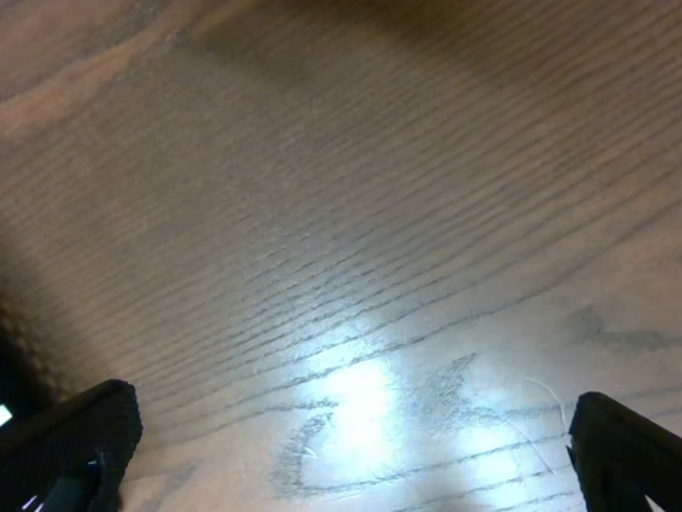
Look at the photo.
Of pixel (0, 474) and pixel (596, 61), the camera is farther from pixel (596, 61).
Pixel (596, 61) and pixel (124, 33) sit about 194 mm from each other.
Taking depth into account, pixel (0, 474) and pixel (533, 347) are 203 mm apart.
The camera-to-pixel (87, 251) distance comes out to 223 mm.
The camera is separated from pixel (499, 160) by 192 mm.
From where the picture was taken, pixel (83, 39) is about 197 mm away.
